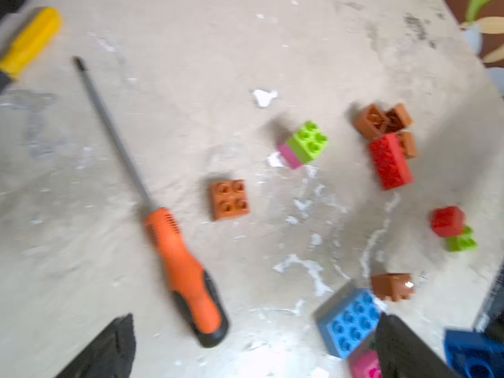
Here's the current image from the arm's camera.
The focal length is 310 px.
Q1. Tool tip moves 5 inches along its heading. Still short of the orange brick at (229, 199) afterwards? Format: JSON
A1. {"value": true}

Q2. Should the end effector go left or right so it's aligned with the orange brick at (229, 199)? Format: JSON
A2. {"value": "left"}

